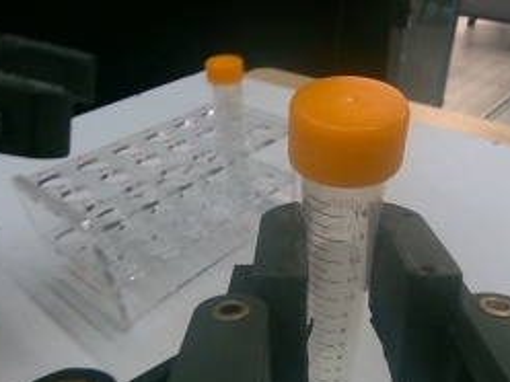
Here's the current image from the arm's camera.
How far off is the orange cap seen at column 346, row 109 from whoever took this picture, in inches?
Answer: The camera is 3 inches from the orange cap seen at column 346, row 109.
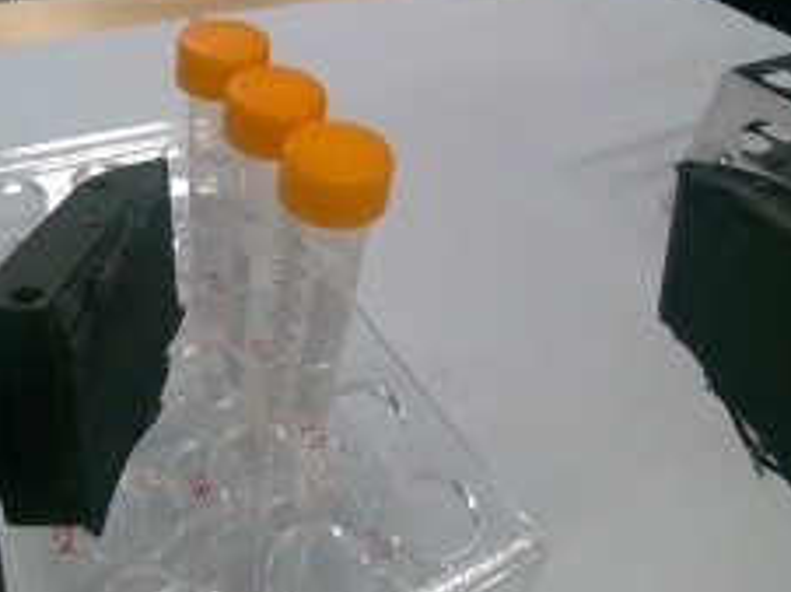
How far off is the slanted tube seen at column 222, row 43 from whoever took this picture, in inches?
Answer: The camera is 7 inches from the slanted tube seen at column 222, row 43.
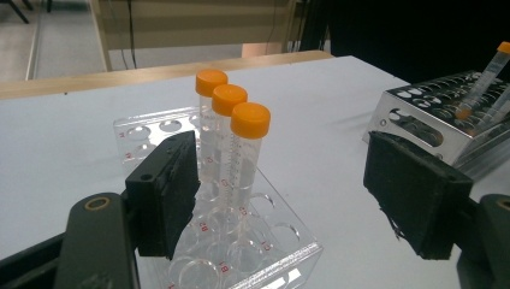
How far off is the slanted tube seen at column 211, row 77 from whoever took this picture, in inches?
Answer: The camera is 7 inches from the slanted tube seen at column 211, row 77.
